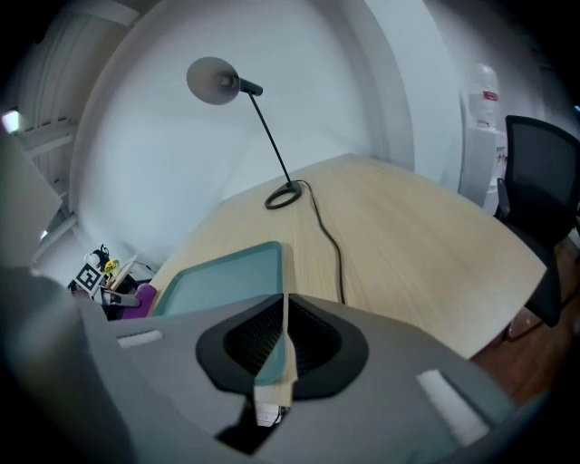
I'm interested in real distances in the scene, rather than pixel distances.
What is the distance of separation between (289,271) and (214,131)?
0.949 m

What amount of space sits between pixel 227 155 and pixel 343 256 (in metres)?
0.909

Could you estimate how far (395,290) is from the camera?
12.4cm

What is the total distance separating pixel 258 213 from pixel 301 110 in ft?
2.156

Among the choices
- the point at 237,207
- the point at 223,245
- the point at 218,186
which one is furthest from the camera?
the point at 218,186

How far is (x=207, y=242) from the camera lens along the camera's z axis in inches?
17.23

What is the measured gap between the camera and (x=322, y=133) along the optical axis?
27.00 inches

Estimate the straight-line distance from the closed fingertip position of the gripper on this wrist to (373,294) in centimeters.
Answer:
10.8

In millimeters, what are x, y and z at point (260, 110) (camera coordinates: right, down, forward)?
(-169, -680, 621)

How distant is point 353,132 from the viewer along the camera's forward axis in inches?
26.18

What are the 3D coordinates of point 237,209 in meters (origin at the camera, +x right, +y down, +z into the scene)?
(-0.237, -0.090, 0.591)

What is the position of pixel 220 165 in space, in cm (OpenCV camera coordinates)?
(-46.1, -42.6, 80.0)

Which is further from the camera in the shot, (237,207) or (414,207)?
(237,207)

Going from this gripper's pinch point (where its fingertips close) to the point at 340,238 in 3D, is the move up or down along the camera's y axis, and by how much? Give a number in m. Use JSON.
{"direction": "up", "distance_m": 0.037}

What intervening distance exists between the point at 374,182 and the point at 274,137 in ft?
2.116

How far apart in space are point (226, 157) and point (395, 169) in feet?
2.960

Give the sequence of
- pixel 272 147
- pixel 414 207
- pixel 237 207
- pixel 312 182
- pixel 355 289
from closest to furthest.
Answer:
pixel 355 289
pixel 414 207
pixel 312 182
pixel 237 207
pixel 272 147

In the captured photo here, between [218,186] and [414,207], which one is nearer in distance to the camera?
[414,207]

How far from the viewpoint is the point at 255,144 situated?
735mm

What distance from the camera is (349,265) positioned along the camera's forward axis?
0.587ft

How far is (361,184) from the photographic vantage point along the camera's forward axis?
1.166 feet

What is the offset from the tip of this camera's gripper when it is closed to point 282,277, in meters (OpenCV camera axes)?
(-0.006, 0.022, 0.101)

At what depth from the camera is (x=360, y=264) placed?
0.173 meters

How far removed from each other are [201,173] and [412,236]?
1.118 metres

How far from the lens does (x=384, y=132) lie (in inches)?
24.91

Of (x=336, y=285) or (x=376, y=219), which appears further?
(x=376, y=219)

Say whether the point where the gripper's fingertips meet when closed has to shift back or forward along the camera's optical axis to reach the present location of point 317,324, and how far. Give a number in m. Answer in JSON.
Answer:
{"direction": "back", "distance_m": 0.037}
